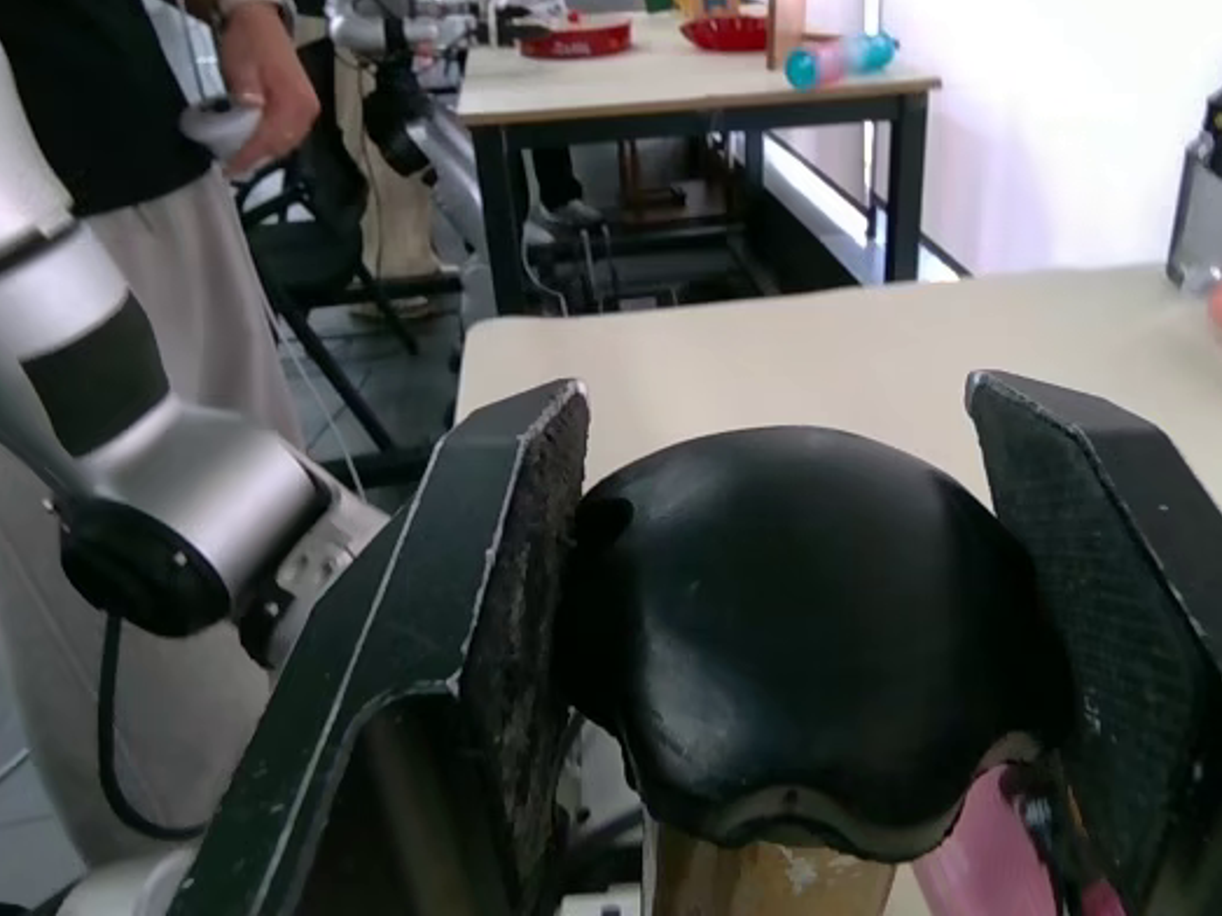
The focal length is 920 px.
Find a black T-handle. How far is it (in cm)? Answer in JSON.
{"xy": [793, 636], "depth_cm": 7.0}
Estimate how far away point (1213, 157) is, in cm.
77.9
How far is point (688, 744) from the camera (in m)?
0.068
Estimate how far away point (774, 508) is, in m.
0.079
